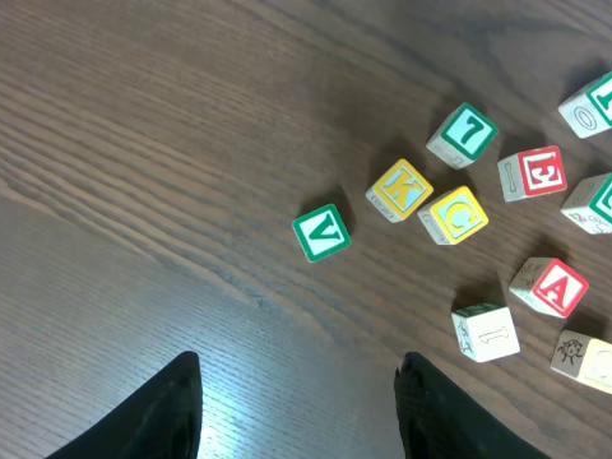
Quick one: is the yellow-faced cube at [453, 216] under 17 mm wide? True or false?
false
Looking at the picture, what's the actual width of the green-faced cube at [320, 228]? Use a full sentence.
To grasp the green-faced cube at [320, 228], the gripper must open about 31 mm.
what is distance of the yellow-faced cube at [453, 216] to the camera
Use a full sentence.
The distance between the lens and the yellow-faced cube at [453, 216] is 271 mm.
